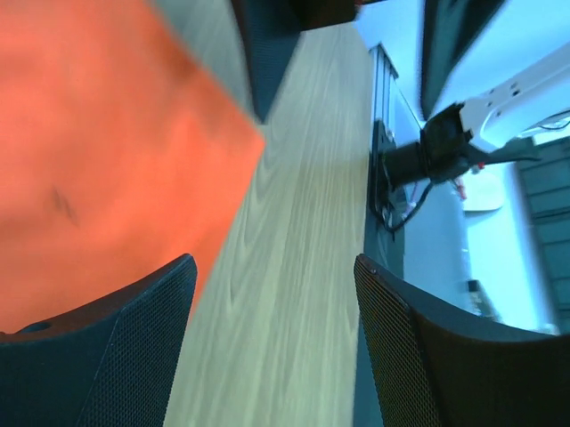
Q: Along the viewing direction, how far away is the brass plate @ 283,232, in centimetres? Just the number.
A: not in the image
